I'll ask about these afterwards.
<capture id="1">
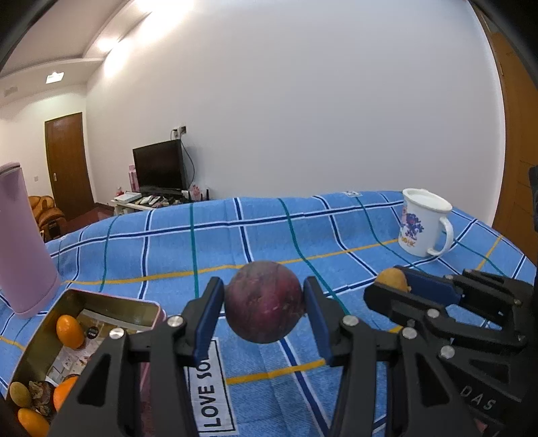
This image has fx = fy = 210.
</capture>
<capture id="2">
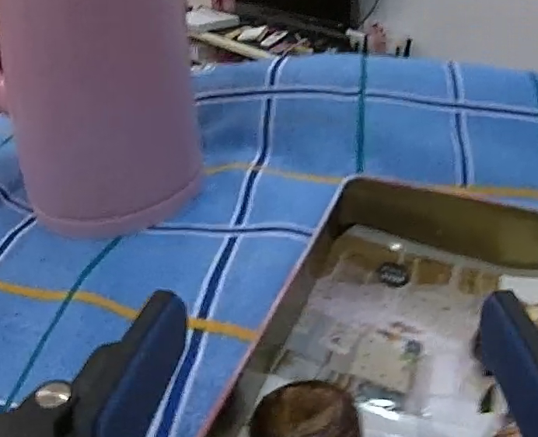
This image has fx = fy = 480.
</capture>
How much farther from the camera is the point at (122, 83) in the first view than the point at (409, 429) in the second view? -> 1.491 m
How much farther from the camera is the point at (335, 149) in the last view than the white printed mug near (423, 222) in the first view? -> 0.108 m
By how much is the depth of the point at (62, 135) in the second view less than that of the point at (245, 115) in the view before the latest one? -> 1.017 m
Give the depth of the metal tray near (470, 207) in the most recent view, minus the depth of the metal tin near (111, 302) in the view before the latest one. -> 0.081 m
